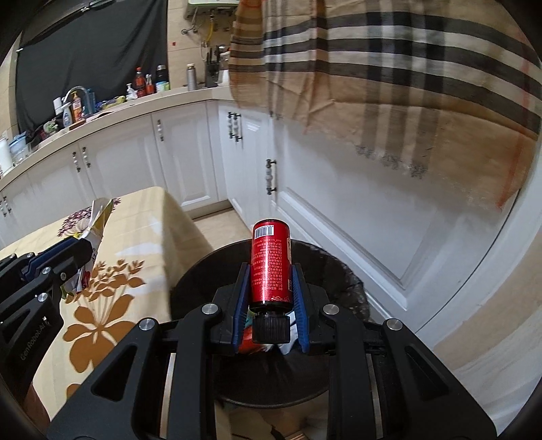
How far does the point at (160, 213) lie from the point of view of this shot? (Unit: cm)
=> 29.7
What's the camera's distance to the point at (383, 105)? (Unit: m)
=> 0.203
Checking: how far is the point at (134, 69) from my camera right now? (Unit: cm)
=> 98.1
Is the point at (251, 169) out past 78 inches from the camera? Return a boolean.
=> False
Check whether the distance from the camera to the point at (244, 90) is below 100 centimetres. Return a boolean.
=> True
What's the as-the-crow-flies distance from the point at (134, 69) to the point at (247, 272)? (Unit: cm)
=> 173.6
